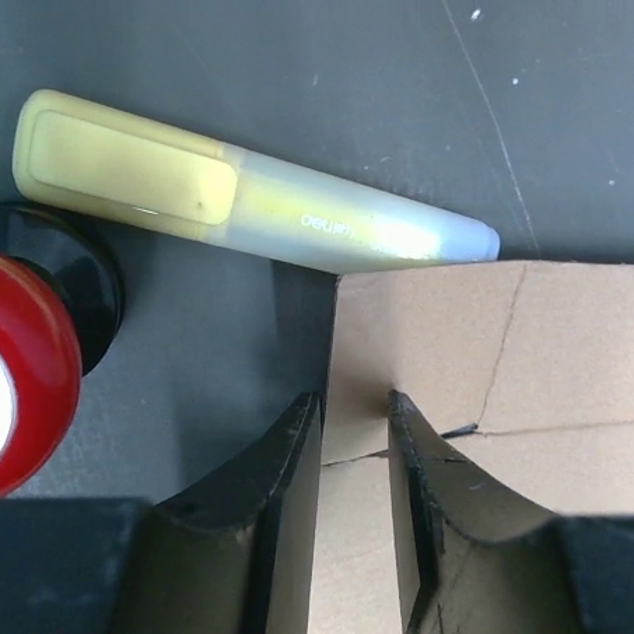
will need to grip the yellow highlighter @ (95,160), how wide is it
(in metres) roughly 0.022 m
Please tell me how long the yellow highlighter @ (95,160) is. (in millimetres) roughly 101 mm
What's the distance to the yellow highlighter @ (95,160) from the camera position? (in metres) roughly 0.110 m
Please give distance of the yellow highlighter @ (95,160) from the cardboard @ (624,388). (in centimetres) roughly 17.3 cm
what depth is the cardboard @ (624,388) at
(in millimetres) roughly 186 mm
